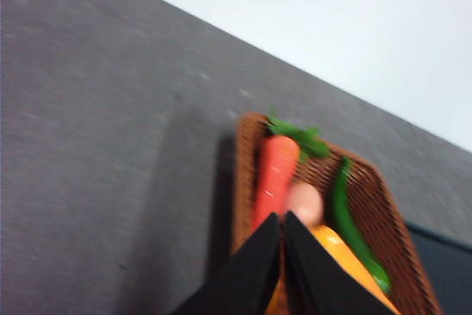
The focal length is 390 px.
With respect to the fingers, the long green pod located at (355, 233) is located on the right.
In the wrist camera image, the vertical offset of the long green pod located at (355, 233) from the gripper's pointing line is 17.1 centimeters down.
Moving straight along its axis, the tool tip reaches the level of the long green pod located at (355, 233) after 23.4 centimeters.
